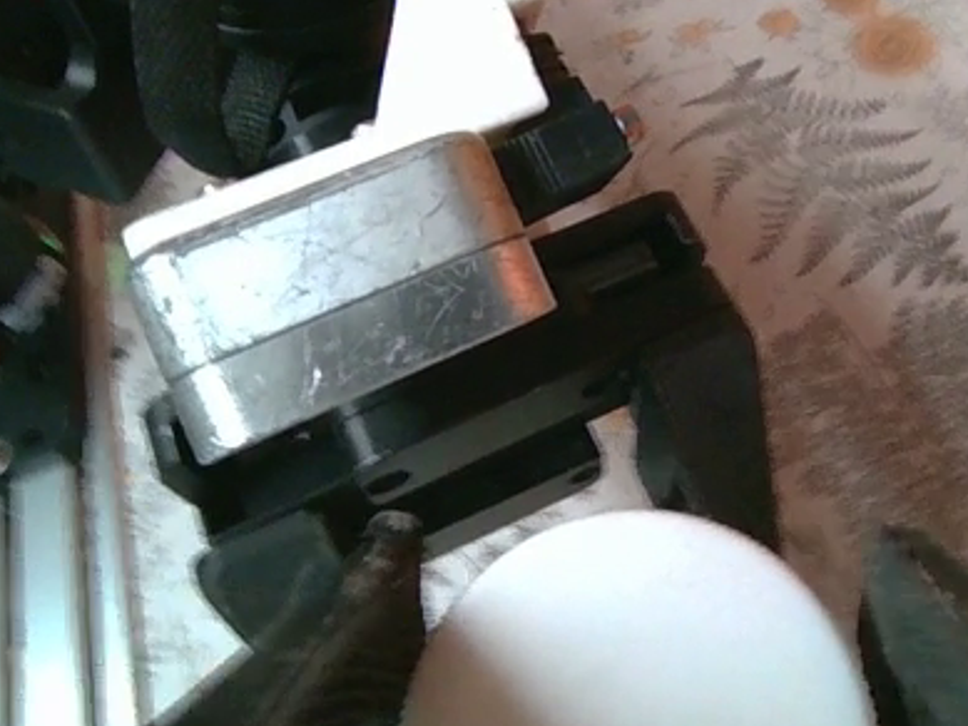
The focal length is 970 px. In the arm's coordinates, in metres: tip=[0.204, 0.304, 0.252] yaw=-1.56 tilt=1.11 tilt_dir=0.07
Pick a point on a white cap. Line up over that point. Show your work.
White cap: at (635, 682)
Spot straight below the gripper: (646, 579)
Gap right in the picture ≈ 0.001 m
Gap up in the picture ≈ -0.012 m
Picture right, in the arm's axes = (cos(yaw), sin(yaw)) = (cos(-1.56), sin(-1.56)) = (0.011, -1.000)
Picture up, in the arm's axes = (-sin(yaw), cos(yaw)) = (1.000, 0.011)
Move = gap right × picture right + gap up × picture up = 0.001 × (0.011, -1.000) + (-0.012) × (1.000, 0.011) = (-0.012, -0.001) m
Goal = tip + move = (0.204, 0.304) + (-0.012, -0.001) = (0.192, 0.303) m
Length of the move = √((-0.012)² + (-0.001)²) = 0.012 m
Lined up to begin with (within 0.02 m)? 0.012 < 0.02, so yes
